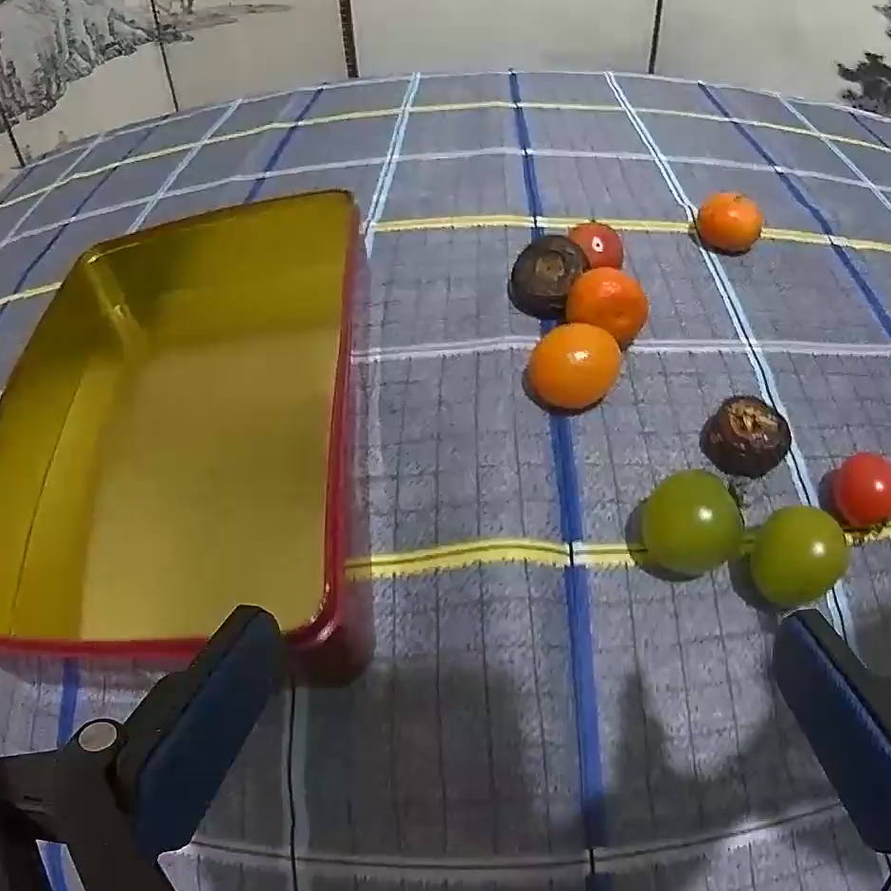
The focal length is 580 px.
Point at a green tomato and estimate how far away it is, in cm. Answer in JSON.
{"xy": [689, 519], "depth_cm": 18.6}
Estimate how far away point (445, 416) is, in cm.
24.7
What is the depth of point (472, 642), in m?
0.188
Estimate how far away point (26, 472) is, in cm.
20.5
